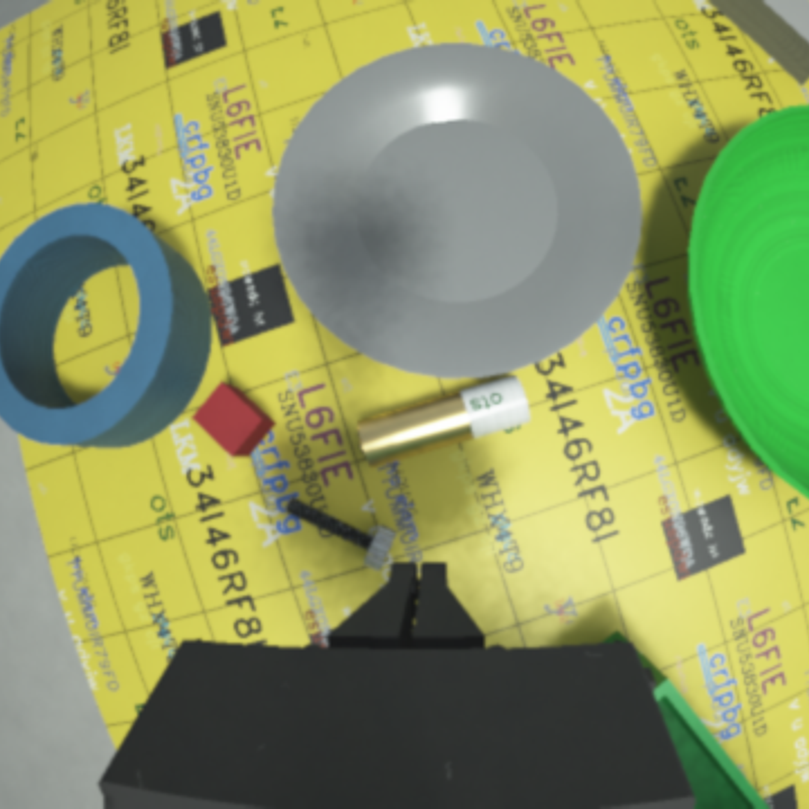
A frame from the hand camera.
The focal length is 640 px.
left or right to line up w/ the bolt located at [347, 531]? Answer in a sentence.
Relative to the gripper, the bolt located at [347, 531] is on the left.
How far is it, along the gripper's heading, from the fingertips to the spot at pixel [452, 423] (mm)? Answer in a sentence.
The forward distance from the fingertips along the gripper's pointing direction to the spot at pixel [452, 423] is 98 mm.
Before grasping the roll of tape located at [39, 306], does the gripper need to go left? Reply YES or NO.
YES
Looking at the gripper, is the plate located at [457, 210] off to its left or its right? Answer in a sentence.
Relative to the end effector, the plate located at [457, 210] falls on the right.
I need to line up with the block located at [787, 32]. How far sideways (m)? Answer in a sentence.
The arm's lateral step to align the jaws with the block located at [787, 32] is 0.192 m right.
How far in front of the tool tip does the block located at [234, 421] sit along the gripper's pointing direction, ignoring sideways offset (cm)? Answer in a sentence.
Counting only the direction the gripper points, the block located at [234, 421] is ahead of the jaw tips by 9.5 cm.
